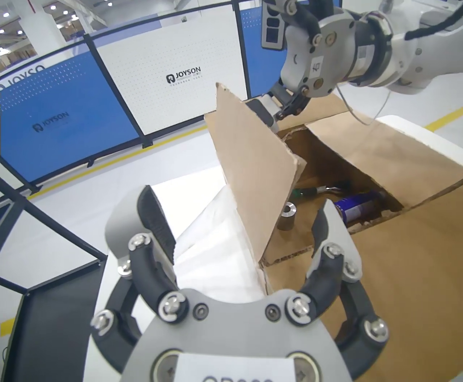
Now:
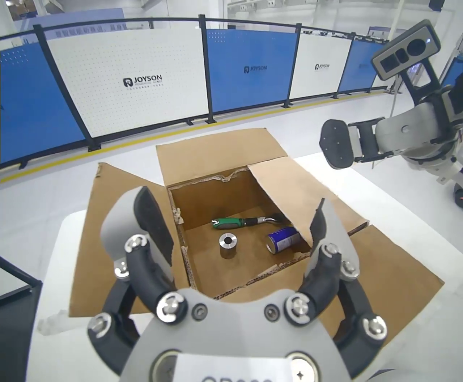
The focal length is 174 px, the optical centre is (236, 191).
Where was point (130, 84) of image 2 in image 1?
[172, 80]
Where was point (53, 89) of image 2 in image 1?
[109, 94]
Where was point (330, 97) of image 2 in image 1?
hidden
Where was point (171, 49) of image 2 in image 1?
[207, 38]
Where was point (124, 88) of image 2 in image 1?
[168, 85]
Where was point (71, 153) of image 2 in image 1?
[128, 150]
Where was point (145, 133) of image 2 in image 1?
[188, 126]
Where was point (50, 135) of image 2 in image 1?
[111, 136]
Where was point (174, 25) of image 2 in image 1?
[208, 12]
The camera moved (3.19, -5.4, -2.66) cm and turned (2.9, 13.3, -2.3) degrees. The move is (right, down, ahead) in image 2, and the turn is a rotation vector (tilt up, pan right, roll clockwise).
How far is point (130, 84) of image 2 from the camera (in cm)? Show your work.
In image 1: (172, 80)
Lens distortion: too large to triangulate
Estimated depth ≈ 181.3 cm
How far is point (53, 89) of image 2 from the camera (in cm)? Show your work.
In image 1: (109, 94)
Lens distortion: too large to triangulate
Estimated depth ≈ 152.0 cm
